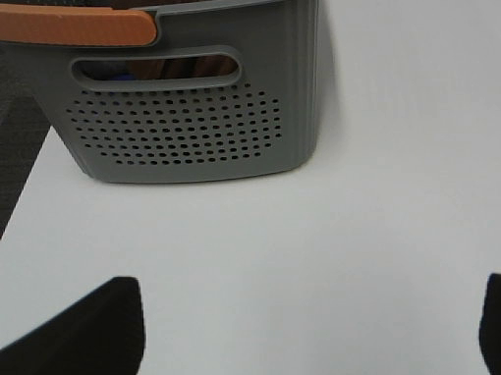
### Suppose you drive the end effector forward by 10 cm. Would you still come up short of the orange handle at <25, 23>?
yes

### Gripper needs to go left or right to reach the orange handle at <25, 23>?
For the orange handle at <25, 23>, it's left.

